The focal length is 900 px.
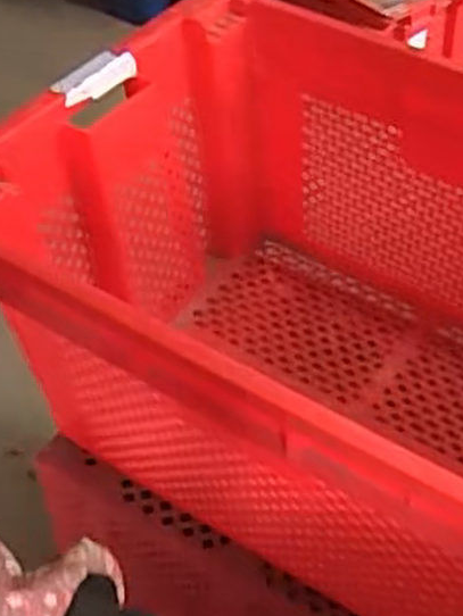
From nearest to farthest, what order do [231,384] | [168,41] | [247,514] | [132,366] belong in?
[231,384] → [132,366] → [247,514] → [168,41]

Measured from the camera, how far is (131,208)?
92.3 centimetres

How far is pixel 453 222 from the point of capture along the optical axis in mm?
975

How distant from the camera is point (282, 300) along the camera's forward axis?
1091 mm

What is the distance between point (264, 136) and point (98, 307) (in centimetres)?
45.9

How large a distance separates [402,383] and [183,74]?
411 millimetres

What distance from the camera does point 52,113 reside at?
84.3 centimetres

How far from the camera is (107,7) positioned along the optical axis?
2.566 metres

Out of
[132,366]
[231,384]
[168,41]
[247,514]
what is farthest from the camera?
[168,41]

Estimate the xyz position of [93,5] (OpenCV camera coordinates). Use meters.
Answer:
(-0.379, -0.851, 2.588)

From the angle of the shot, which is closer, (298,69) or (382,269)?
(298,69)

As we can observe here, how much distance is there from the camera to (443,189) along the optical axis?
95.4 centimetres

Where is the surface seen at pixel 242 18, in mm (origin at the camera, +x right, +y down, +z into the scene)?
(13, -310, 966)

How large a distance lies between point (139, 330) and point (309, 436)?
14.2 cm

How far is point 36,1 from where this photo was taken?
2.627 metres

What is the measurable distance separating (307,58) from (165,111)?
0.547ft

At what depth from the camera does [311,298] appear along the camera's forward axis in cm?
109.7

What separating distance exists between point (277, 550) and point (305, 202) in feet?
1.489

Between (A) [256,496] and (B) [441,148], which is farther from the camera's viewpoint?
(B) [441,148]

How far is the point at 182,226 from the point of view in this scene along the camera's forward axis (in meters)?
1.023

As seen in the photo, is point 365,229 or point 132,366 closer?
point 132,366

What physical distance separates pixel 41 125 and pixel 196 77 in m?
0.219

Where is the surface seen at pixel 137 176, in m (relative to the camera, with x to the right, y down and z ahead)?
(-0.091, -0.130, 0.910)
